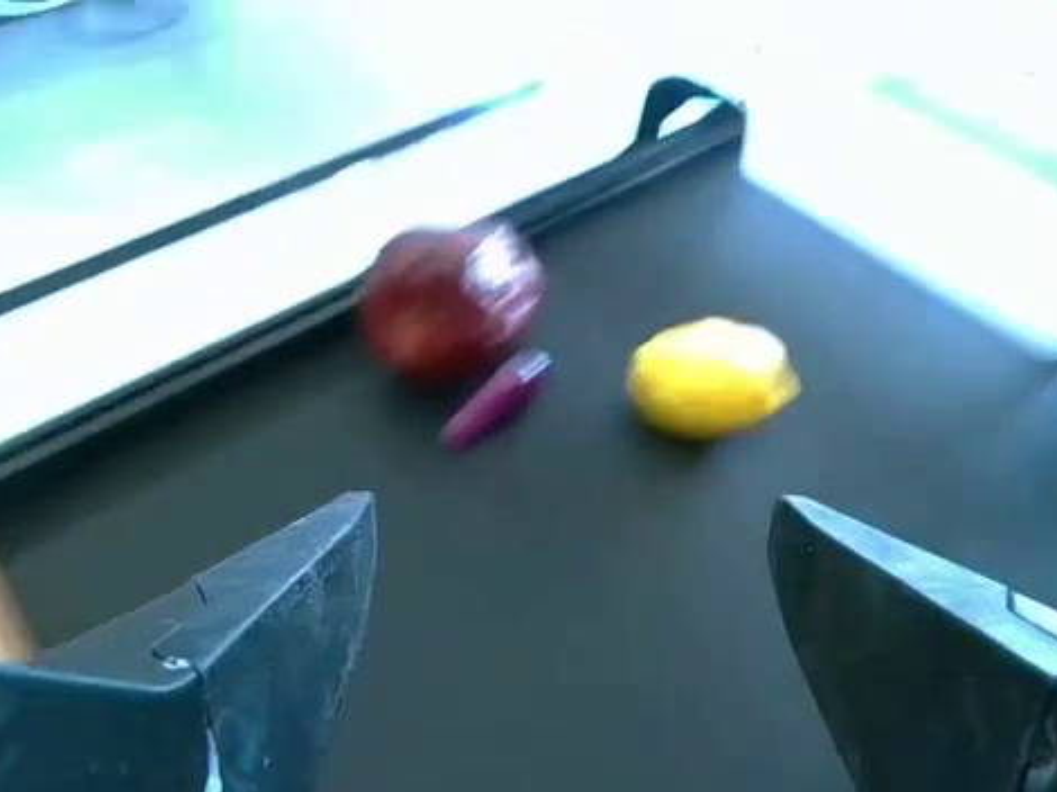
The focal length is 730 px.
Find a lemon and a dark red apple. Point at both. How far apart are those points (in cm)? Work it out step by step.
Lemon: at (711, 381), depth ≈ 33.3 cm
Dark red apple: at (453, 291), depth ≈ 32.6 cm
Gap across the image ≈ 12.4 cm
Depth gap = 33.3 - 32.6 = 0.7 cm
Straight-line distance = √(gap across the image² + depth gap²) = √(12.4² + 0.7²) = 12.4 cm
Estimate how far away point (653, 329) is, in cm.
40.7
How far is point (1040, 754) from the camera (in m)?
0.060
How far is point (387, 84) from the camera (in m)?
2.243
